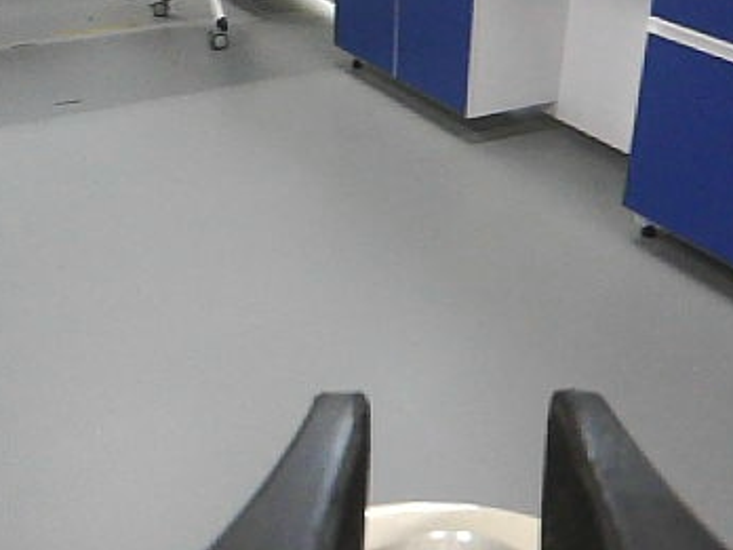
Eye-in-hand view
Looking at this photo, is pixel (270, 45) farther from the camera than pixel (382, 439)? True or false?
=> true
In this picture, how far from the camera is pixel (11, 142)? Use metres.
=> 2.87 m
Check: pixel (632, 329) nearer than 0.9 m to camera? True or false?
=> false
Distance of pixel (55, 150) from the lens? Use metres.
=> 2.84 m
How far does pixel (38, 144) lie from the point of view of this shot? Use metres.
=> 2.86 m
